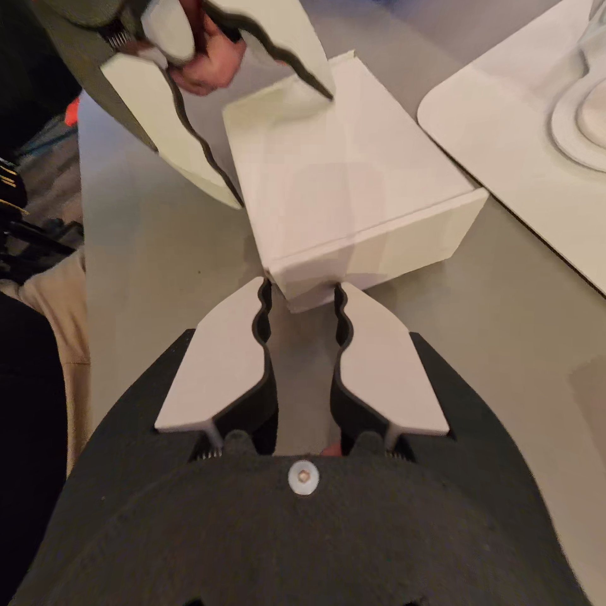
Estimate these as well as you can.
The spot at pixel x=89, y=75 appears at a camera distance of 0.133 metres.
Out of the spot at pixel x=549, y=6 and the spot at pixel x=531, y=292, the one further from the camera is the spot at pixel x=549, y=6.
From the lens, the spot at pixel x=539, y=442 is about 0.128 metres away.
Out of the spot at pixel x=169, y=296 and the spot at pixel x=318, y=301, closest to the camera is the spot at pixel x=318, y=301.
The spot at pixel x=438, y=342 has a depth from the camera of 0.157 metres.
